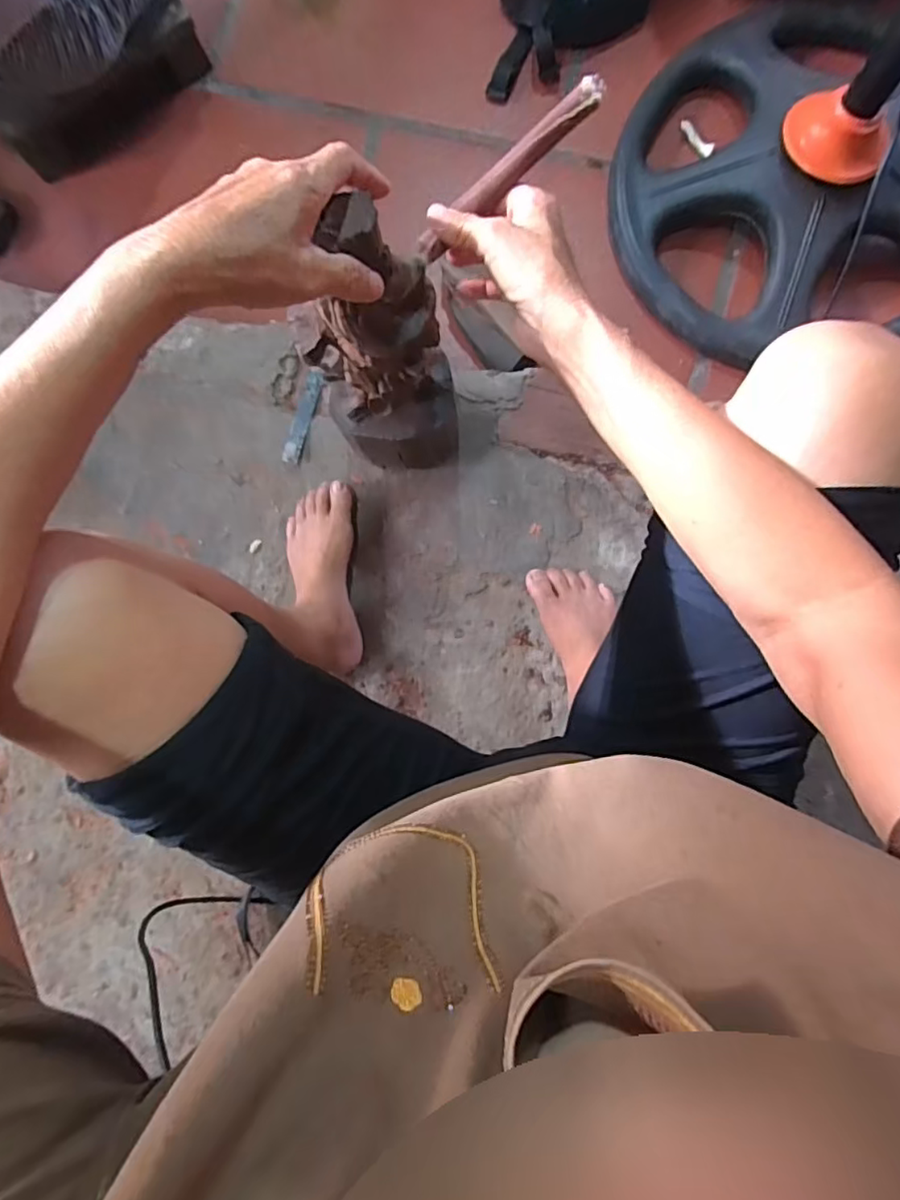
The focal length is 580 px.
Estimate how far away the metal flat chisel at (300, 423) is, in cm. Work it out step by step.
Edges: (318, 371), (288, 464)
True size parallel to the image plane ≈ 11.8 cm
Size in pixels = sqrt((318 - 288)^2 + (464 - 371)^2) = 98 px
Distance from the camera = focal length * true size / size in pixels = 580 * 11.8 / 98 = 69.8 cm
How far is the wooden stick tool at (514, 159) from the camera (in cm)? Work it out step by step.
Edges: (420, 259), (604, 81)
True size parallel to the image plane ≈ 16.0 cm
Size in pixels = sqrt((604 - 420)^2 + (259 - 81)^2) = 256 px
Distance from the camera = focal length * true size / size in pixels = 580 * 16.0 / 256 = 36.2 cm
